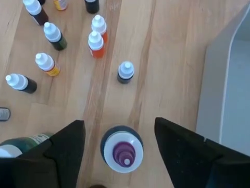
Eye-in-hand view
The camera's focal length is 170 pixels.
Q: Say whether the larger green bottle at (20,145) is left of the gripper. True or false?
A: True.
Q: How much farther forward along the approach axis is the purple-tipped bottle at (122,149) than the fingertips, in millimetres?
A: Around 16mm to go.
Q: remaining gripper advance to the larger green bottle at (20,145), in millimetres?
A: The larger green bottle at (20,145): 16mm.
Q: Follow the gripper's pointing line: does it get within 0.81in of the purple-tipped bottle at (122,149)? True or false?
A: False.
